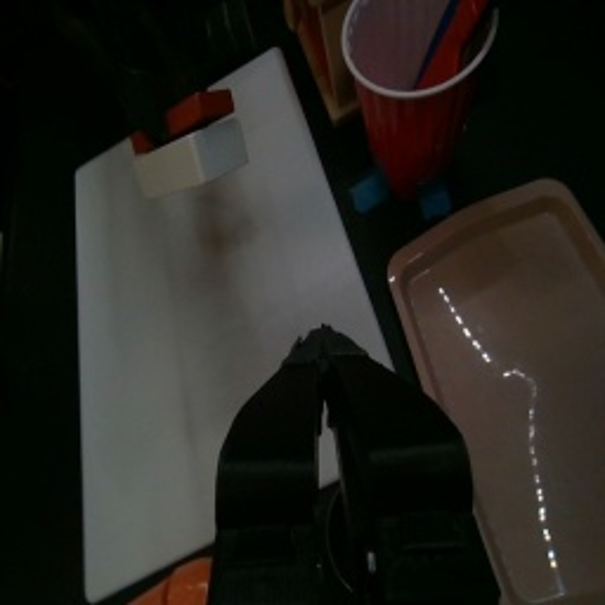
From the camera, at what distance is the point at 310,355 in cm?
11.6

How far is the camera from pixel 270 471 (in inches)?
2.85

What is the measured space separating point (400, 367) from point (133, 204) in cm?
30.6

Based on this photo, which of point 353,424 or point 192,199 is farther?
point 192,199

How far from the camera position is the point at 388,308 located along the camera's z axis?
281mm

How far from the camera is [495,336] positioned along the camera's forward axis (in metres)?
0.255

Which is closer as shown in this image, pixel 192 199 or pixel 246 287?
pixel 246 287

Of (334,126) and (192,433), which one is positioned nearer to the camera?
(192,433)

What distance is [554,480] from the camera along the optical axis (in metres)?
0.221

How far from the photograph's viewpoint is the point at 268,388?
9.8 centimetres

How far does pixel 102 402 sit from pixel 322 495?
0.679 feet

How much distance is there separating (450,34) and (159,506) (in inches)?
12.53

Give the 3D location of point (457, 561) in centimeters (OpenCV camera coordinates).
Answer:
(2.8, 3.4, 6.7)

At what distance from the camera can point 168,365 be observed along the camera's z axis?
319 mm

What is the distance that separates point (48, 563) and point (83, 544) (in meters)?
0.032

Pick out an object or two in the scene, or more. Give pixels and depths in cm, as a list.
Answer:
- white mat (202, 355): 31.3 cm

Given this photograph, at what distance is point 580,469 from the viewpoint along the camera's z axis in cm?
21.9

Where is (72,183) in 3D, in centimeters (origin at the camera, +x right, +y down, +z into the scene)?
(-27.6, -11.5, 44.1)
